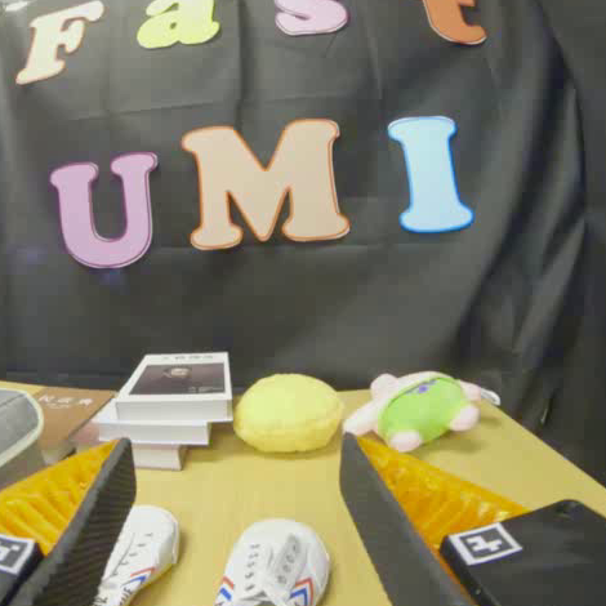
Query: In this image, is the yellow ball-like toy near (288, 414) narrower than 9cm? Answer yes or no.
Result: no
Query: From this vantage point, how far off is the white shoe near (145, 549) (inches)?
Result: approx. 13in
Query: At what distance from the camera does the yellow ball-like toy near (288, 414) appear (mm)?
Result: approx. 583mm
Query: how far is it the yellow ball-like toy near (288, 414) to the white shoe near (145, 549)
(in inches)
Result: approx. 12in
